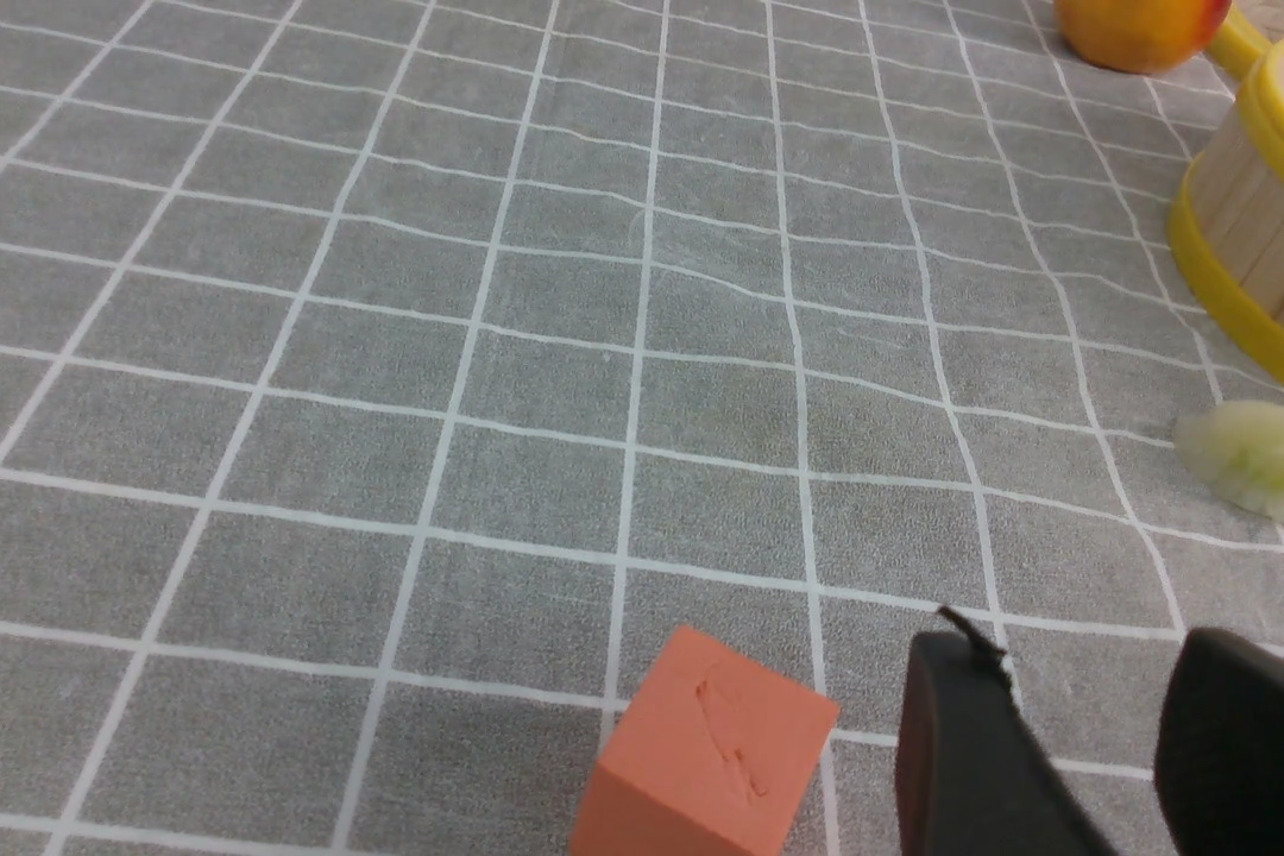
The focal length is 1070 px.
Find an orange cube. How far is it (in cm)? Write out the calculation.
Pixel: (709, 748)
Edges: (612, 733), (798, 811)
Apparent size = sqrt((798 - 612)^2 + (811 - 733)^2) = 202 px
Physical size ≈ 3.4 cm
Depth = focal length * physical size / apparent size = 1070 * 3.4 / 202 = 18.0 cm
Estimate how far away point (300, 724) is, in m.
0.21
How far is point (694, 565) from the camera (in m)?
0.26
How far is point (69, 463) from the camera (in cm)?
23.9
